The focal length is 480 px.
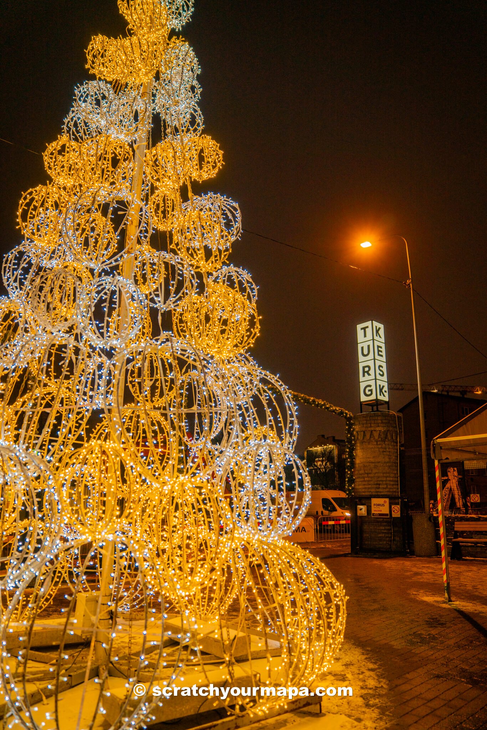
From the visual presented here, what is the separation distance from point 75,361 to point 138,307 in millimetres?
1203

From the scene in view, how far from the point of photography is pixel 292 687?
10.4 feet

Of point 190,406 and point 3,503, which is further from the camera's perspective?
point 190,406

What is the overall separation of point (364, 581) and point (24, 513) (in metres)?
6.17

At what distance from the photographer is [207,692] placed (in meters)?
3.12

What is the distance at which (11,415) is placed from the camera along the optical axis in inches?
140

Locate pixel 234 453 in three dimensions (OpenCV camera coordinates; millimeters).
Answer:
(-66, 615, 3307)

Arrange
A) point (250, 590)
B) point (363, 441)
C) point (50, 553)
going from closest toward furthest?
point (50, 553) < point (250, 590) < point (363, 441)

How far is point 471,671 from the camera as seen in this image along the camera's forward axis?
4181 millimetres

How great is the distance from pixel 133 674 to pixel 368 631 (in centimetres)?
302

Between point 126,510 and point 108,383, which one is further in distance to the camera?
point 108,383

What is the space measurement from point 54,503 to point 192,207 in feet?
7.97

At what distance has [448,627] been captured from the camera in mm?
5665

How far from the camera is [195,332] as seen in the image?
12.3 feet

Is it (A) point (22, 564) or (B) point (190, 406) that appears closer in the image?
(A) point (22, 564)

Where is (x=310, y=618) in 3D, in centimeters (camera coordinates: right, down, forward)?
(46, 174, 327)

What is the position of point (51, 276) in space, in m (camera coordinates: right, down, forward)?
(-1.38, -0.63, 3.42)

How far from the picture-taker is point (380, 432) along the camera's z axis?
13.9 metres

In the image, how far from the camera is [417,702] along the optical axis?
3.53 metres

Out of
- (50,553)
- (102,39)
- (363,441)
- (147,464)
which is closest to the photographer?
(50,553)

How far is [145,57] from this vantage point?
4.48 m

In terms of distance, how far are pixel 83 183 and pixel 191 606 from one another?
3858 mm

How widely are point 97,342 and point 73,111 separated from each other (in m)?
2.77
